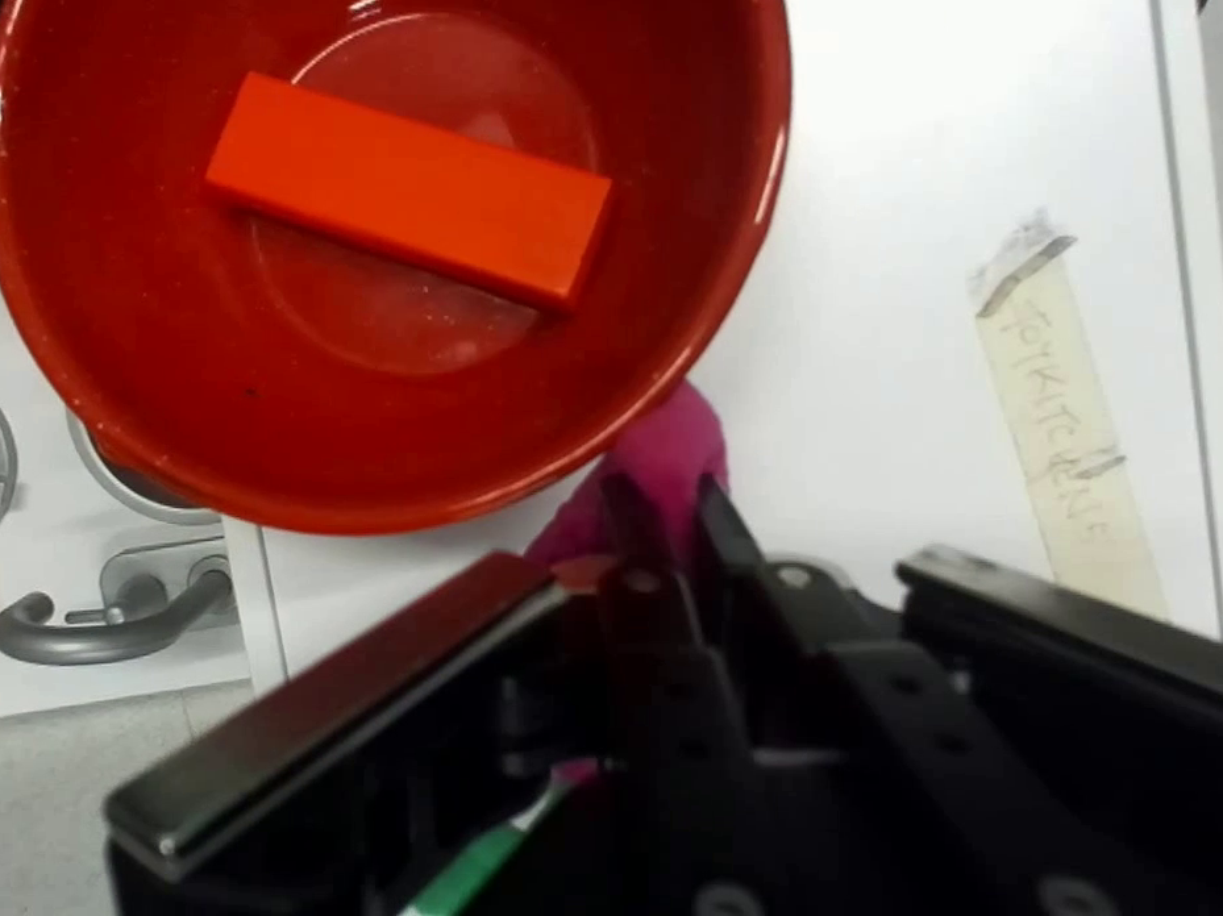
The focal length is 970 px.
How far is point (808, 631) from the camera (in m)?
0.116
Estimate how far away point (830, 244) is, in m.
0.242
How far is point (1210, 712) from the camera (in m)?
0.098
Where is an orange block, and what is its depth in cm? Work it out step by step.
Location: (410, 194)
Edges: (223, 129), (592, 246)
Size in the image = sqrt((592 - 223)^2 + (246 - 129)^2) = 387 px
True size: about 8.7 cm
Depth = focal length * true size / size in the image = 970 * 8.7 / 387 = 21.8 cm
